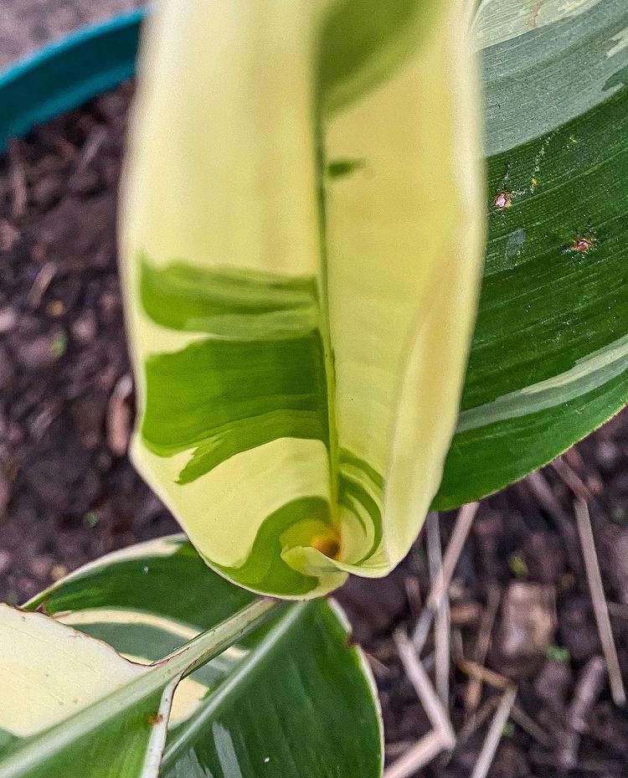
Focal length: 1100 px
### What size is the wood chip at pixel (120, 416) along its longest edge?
Roughly 3.2 cm.

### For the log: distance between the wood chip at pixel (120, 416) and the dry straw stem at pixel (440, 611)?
roughly 14.8 cm

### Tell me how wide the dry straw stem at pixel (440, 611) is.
I'd put it at 0.5 cm.

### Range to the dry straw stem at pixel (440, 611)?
Estimated at 42.1 cm.

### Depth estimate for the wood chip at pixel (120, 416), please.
44.3 cm.

